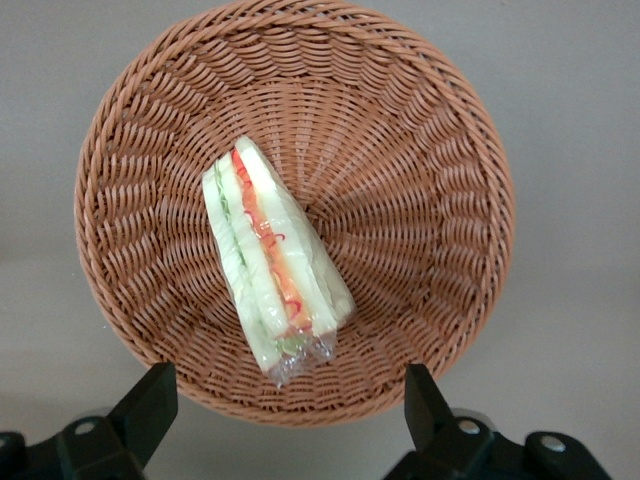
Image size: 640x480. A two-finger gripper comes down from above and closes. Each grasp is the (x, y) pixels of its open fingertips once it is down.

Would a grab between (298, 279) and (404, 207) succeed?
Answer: No

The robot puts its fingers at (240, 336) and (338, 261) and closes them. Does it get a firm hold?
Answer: Yes

